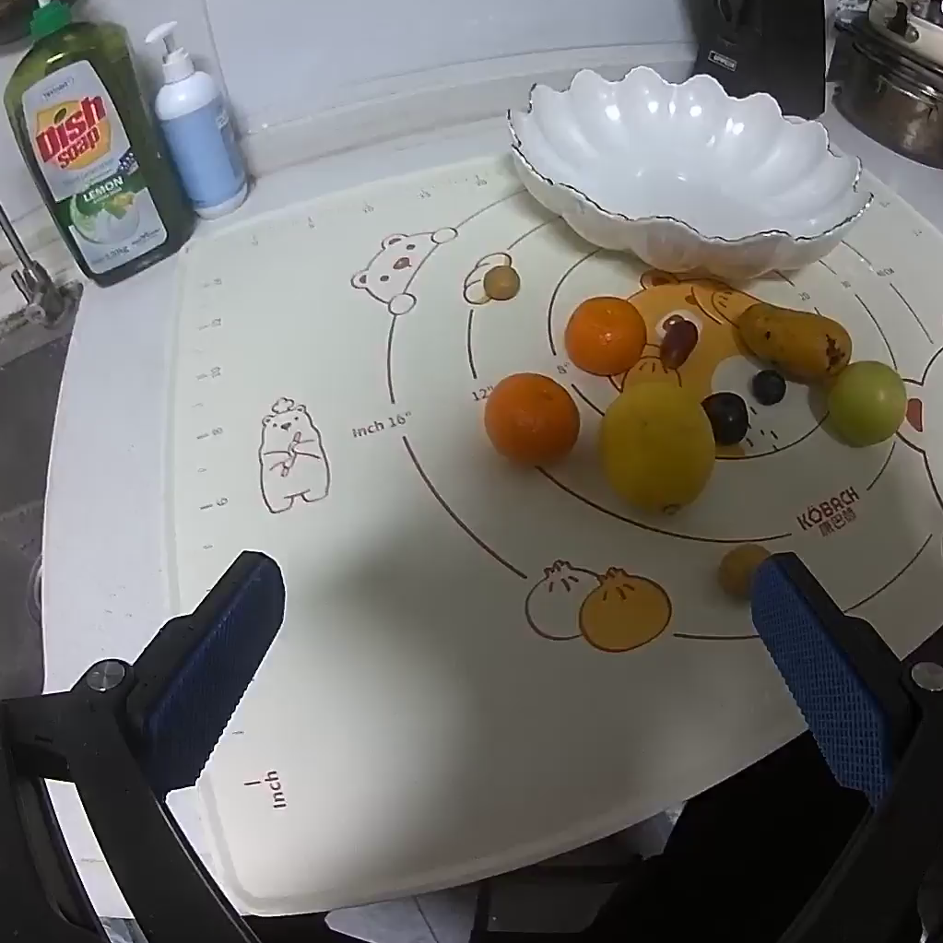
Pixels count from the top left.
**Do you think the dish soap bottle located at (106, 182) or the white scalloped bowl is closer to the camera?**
the dish soap bottle

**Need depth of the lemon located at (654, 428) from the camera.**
roughly 9.7 in

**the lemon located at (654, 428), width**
roughly 2.1 in

